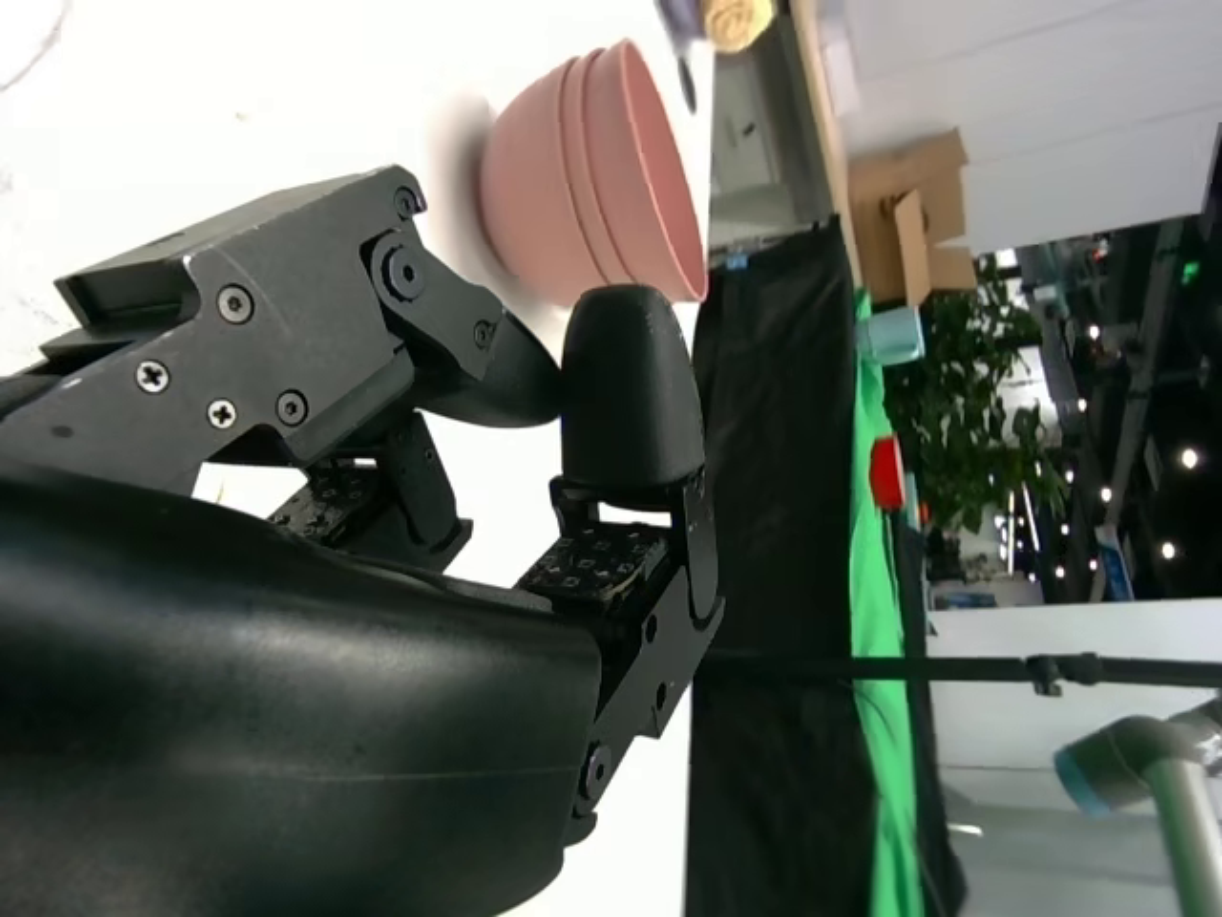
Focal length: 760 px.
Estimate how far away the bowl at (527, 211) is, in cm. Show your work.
Physical size ~ 9.1 cm
Edges: (522, 91), (550, 300)
Size in pixels = sqrt((550 - 522)**2 + (300 - 91)**2) = 211 px
Distance from the camera = focal length * physical size / size in pixels = 760 * 9.1 / 211 = 32.8 cm
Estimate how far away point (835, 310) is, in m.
1.089
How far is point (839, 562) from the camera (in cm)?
94.5
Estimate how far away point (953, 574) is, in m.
4.306
